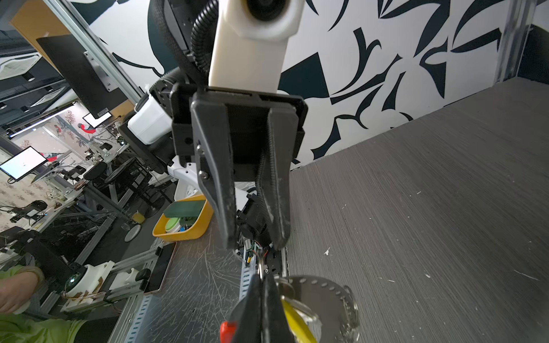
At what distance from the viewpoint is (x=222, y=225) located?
3.77 inches

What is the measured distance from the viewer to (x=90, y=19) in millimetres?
512

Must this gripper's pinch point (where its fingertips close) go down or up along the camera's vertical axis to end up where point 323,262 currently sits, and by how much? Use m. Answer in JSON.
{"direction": "down", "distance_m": 0.139}

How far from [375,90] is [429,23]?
182 mm

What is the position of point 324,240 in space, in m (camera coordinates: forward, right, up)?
(0.470, 0.153, -0.154)

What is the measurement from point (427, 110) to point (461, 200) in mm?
391

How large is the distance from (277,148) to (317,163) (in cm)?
58.2

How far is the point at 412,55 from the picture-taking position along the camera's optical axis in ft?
1.823

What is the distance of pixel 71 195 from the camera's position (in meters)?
2.370

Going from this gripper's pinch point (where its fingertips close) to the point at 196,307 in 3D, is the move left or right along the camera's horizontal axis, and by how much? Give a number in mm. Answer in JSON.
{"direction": "left", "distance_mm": 171}

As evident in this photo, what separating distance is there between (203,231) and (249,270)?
0.843 feet

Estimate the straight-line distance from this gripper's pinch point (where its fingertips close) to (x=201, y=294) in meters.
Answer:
0.531

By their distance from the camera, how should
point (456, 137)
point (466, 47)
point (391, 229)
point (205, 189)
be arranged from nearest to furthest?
point (205, 189)
point (391, 229)
point (456, 137)
point (466, 47)

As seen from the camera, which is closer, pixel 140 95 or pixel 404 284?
pixel 404 284

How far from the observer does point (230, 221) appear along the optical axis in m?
0.094

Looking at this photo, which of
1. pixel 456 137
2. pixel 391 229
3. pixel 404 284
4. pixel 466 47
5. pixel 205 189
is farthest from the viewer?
pixel 466 47

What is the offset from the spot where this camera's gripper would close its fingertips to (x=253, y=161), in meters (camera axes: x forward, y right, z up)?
(0.065, -0.006, 0.060)

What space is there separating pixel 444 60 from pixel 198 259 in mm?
933

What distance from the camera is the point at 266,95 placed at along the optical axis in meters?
0.140

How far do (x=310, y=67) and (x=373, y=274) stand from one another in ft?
1.735

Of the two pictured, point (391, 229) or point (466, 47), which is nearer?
point (391, 229)

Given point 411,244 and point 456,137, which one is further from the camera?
point 456,137

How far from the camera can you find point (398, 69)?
22.68 inches

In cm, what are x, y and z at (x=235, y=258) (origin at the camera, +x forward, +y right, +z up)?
(55.5, -7.6, -23.0)

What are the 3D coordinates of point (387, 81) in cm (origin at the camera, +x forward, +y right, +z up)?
(59.6, 39.1, 26.9)

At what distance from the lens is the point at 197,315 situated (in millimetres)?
491

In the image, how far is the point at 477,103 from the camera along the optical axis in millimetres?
528
